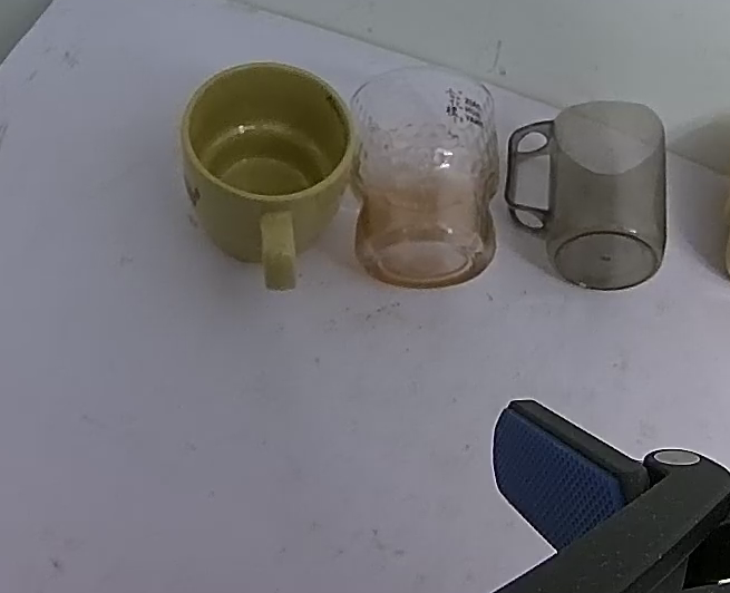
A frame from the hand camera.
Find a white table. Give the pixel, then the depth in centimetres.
(206, 397), 41.7 cm
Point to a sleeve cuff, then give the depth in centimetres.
This photo doesn't show any sleeve cuff.
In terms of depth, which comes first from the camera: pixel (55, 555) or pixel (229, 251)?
pixel (55, 555)
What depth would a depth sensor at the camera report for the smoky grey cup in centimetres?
It's about 44.0 cm away.
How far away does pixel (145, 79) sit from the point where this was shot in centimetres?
Looks like 50.5 cm.
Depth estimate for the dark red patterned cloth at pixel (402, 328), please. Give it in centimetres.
This image doesn't seem to have a dark red patterned cloth in it.
